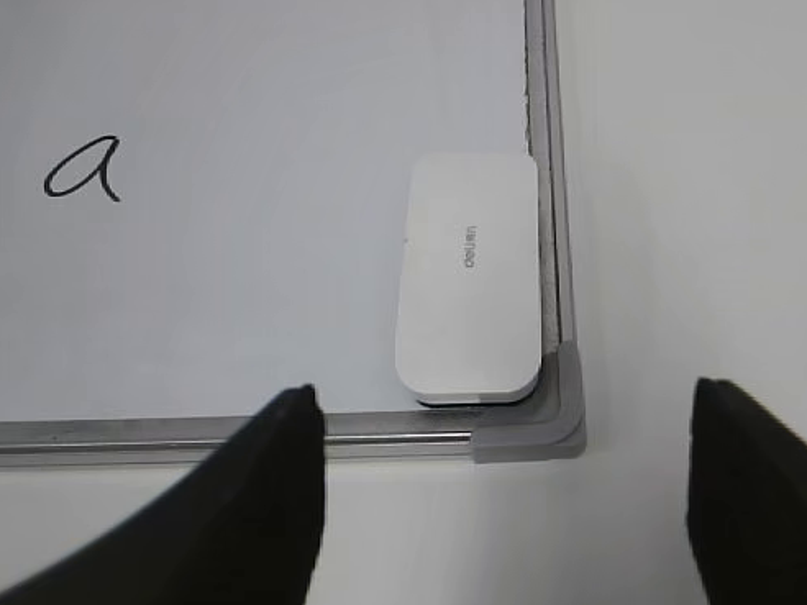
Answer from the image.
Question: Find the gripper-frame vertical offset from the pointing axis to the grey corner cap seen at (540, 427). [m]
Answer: Down: 0.119 meters.

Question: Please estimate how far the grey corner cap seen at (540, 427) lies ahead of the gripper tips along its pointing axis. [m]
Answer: 0.171 meters.

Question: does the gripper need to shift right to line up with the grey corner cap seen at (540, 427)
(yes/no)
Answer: Yes.

